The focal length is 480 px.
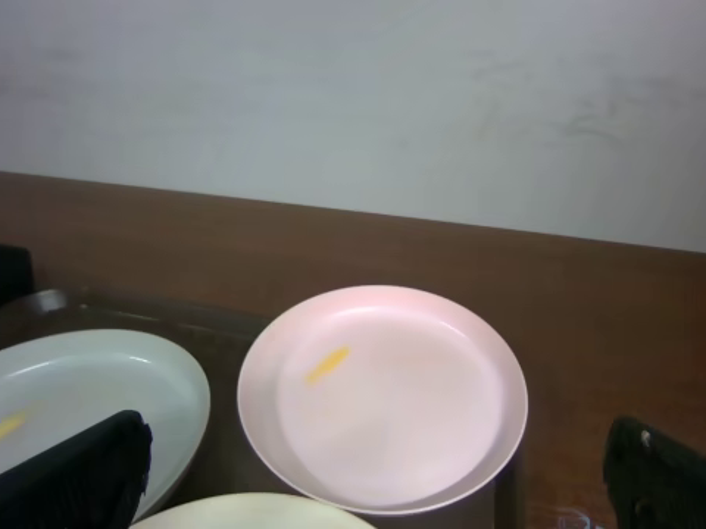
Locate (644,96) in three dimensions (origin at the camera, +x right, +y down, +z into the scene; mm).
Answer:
(324, -187, 511)

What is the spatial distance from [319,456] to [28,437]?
180 millimetres

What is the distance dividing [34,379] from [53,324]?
7.2cm

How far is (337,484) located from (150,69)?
56.6cm

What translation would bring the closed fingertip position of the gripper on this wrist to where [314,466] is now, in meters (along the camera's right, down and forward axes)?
(-0.027, 0.085, 0.187)

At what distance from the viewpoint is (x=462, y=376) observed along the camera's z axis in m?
0.336

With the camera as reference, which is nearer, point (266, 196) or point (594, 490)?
point (594, 490)

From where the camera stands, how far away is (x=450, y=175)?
0.599m

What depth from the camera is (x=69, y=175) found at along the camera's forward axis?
2.352 feet

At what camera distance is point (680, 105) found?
50.8 centimetres

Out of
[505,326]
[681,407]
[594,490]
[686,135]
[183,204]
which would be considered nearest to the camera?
[594,490]

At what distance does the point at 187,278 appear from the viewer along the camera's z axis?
1.568ft

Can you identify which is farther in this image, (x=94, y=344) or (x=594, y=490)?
(x=94, y=344)

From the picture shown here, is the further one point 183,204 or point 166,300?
point 183,204

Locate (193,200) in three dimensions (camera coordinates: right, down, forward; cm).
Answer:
(-21.6, -8.7, 65.8)

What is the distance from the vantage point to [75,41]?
24.41 inches

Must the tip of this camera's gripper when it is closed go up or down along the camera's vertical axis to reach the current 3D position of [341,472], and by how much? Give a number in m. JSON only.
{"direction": "down", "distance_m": 0.087}

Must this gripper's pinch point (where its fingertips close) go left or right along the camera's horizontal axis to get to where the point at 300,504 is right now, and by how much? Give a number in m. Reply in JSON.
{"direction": "left", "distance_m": 0.030}

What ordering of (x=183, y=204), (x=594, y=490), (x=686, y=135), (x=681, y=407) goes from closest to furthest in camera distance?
(x=594, y=490) < (x=681, y=407) < (x=686, y=135) < (x=183, y=204)

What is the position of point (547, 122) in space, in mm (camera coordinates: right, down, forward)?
(228, -166, 545)

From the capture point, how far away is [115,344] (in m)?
0.361

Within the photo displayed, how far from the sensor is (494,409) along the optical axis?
311 millimetres

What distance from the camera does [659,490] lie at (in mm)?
75

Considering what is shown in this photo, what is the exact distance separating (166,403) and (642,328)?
406mm

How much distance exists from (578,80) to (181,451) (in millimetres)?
529

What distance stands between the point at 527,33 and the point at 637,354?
35.2 cm

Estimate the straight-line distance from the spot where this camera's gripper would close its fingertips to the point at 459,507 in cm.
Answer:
20.2
